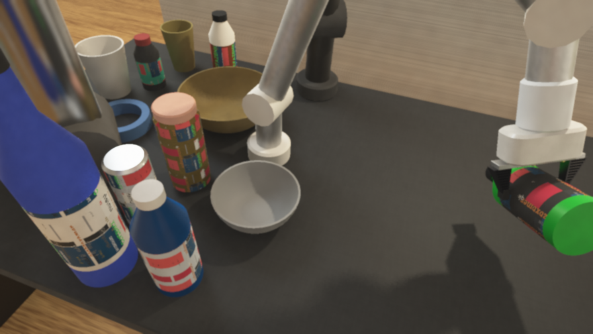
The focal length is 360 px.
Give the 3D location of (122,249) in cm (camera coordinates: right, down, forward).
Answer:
(-21.4, 10.2, 44.1)

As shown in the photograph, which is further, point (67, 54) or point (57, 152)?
point (67, 54)

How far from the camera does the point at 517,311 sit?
452mm

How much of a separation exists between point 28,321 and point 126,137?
0.850m

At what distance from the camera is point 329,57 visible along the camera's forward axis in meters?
0.718

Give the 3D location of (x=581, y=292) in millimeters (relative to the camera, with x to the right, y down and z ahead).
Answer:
(377, 166, 474)

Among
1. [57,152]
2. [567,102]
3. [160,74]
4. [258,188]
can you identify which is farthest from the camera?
[160,74]

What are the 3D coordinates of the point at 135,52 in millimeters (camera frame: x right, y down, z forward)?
(-321, -228, 714)

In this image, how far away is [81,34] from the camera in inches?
95.36

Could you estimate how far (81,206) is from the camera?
1.183ft

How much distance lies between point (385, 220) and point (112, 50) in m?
0.634

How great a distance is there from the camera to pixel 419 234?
0.529m

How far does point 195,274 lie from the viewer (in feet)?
1.449

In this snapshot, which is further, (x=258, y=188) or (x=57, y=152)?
(x=258, y=188)

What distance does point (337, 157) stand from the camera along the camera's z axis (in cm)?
64.1

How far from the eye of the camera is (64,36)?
392 mm

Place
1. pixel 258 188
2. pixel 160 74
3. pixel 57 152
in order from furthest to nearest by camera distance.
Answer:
1. pixel 160 74
2. pixel 258 188
3. pixel 57 152

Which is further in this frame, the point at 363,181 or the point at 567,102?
the point at 363,181

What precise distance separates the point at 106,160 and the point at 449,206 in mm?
496

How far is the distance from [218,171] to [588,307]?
554mm

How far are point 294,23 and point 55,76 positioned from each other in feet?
0.907

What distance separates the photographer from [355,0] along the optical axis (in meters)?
0.828

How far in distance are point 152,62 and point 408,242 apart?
1.943 ft
